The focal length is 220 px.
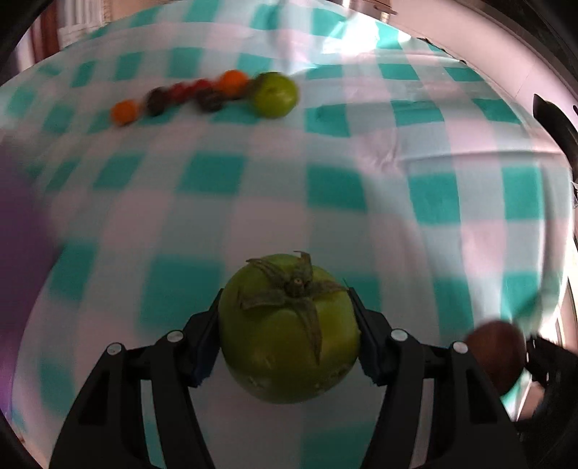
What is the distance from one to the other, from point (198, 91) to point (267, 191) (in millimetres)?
184

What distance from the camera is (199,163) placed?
18.2cm

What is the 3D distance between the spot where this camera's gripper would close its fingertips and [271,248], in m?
0.035

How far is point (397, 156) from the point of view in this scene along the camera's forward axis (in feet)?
0.696

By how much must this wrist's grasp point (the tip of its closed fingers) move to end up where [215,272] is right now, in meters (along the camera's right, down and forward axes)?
(-0.045, -0.013, 0.004)

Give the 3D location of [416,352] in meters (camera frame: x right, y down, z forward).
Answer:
(0.045, 0.041, 0.062)

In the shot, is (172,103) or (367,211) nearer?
(367,211)

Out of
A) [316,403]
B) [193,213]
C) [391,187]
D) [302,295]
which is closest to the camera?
[302,295]

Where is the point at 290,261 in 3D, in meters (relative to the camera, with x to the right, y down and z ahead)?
(0.001, 0.010, 0.093)

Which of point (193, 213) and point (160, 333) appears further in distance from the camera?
point (193, 213)

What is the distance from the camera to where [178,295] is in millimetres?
123

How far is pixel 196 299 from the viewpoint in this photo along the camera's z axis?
124 mm

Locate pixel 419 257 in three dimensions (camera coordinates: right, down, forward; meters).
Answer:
(0.109, 0.016, 0.162)

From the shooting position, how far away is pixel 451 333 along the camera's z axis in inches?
5.15

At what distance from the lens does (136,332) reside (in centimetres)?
10.5

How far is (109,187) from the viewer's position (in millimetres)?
156

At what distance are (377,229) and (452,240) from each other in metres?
0.090

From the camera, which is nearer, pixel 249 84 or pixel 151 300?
pixel 151 300

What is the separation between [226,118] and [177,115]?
67 millimetres

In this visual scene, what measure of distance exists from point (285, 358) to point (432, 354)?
58mm

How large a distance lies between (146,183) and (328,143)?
0.603 feet

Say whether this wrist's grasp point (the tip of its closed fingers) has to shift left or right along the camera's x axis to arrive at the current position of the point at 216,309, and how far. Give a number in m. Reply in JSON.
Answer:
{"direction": "left", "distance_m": 0.032}

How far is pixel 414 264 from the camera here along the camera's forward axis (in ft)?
0.519

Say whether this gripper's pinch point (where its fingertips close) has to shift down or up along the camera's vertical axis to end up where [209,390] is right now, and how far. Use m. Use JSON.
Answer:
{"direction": "down", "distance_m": 0.050}

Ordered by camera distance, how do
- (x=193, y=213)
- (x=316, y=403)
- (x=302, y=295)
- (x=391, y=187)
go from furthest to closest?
(x=391, y=187) → (x=193, y=213) → (x=316, y=403) → (x=302, y=295)

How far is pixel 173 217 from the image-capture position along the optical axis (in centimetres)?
15.0

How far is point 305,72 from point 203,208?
26.5cm
